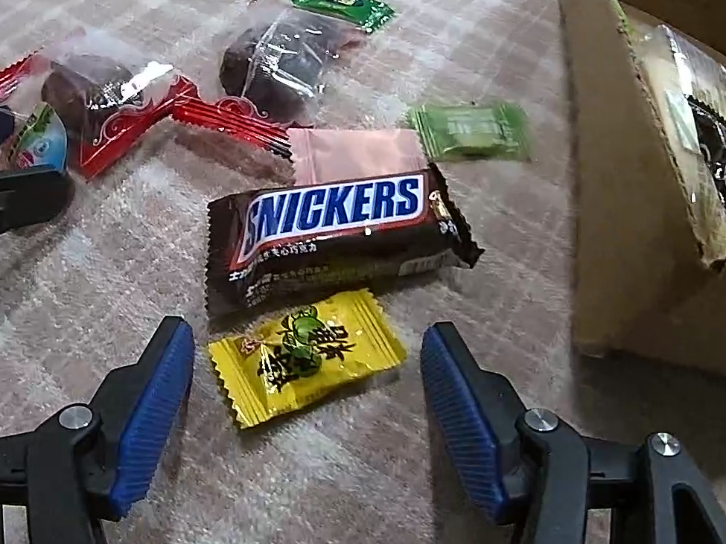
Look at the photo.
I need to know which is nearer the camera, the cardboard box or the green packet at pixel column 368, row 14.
the cardboard box

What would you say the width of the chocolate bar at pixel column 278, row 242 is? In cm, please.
approx. 3 cm

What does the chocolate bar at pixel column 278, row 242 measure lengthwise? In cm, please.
approx. 7 cm

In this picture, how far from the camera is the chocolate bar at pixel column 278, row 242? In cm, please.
approx. 12 cm

